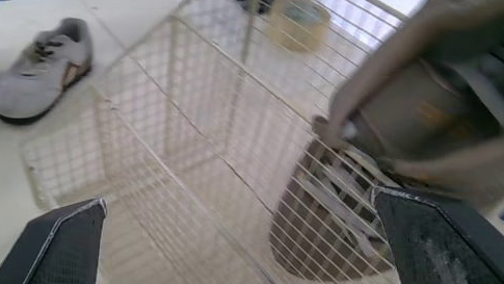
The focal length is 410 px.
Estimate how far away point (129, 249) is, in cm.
38.1
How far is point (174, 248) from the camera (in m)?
0.390
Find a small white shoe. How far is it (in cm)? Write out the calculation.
Location: (56, 59)
Edge pixels: (22, 50), (64, 92)
Size in pixels = √((64 − 22)² + (92 − 50)²) = 59 px
Physical size ≈ 7.2 cm
Distance = focal length × physical size ÷ size in pixels = 410 × 7.2 ÷ 59 = 50.0 cm
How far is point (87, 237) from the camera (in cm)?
9.0
